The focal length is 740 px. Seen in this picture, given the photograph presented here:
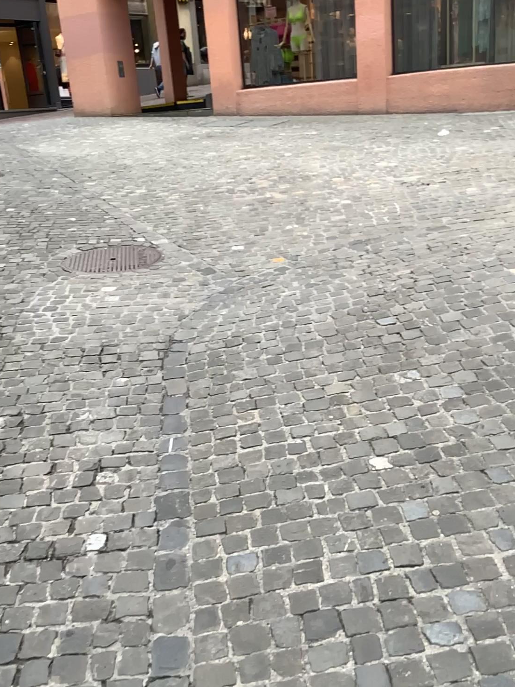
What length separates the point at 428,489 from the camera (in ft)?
8.15

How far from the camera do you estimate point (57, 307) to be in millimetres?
4531

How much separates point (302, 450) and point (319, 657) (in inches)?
40.0

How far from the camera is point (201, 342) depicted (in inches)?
153

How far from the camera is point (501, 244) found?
4.52 meters

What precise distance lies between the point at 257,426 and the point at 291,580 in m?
0.94

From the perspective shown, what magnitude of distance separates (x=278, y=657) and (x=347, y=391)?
145 centimetres

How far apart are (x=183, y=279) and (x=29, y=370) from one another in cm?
140

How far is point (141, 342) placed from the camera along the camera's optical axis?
156 inches

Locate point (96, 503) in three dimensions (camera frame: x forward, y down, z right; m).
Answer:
(2.64, 0.57, -0.57)

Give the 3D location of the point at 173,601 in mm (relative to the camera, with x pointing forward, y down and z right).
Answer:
(2154, 754, -247)

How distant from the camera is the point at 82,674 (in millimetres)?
1931

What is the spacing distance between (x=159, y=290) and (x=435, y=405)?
2.26 m

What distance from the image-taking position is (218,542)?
2.39 metres

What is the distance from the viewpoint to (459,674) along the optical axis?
1775mm

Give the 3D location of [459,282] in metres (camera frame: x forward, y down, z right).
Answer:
(4.08, -0.33, 1.12)

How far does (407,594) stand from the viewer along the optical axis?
2051mm

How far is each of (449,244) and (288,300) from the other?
119 centimetres
